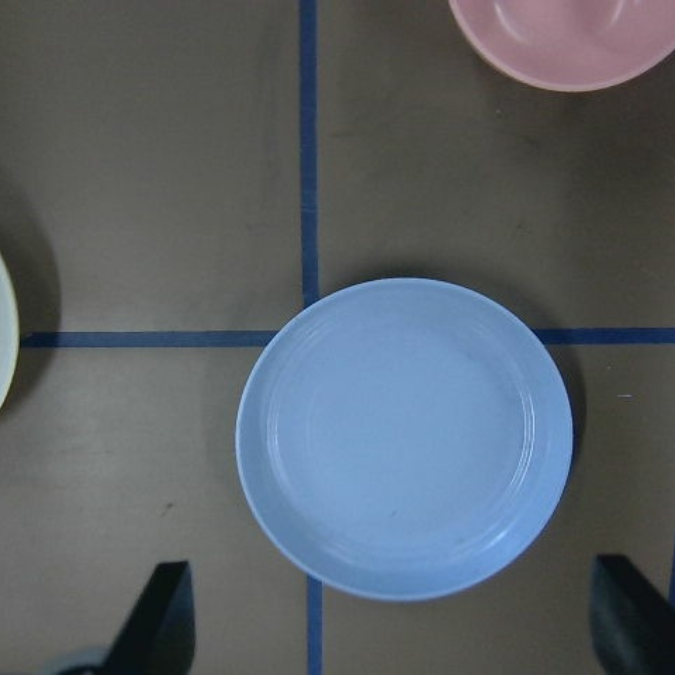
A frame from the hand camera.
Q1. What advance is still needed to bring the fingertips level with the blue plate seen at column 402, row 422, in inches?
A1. About 9.7 in.

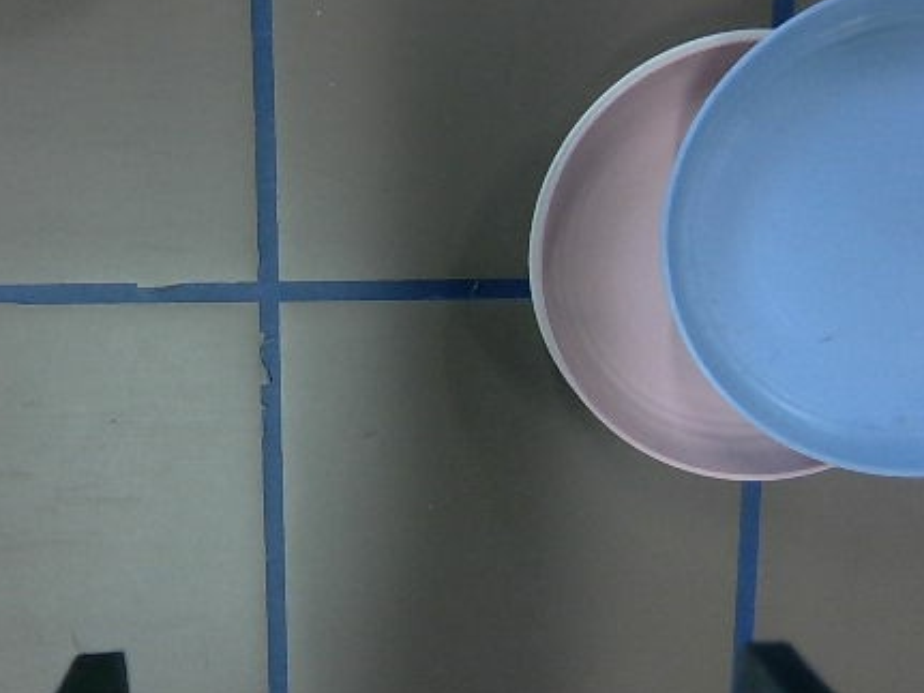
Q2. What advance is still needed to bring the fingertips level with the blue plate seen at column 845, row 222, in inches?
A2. About 12.6 in.

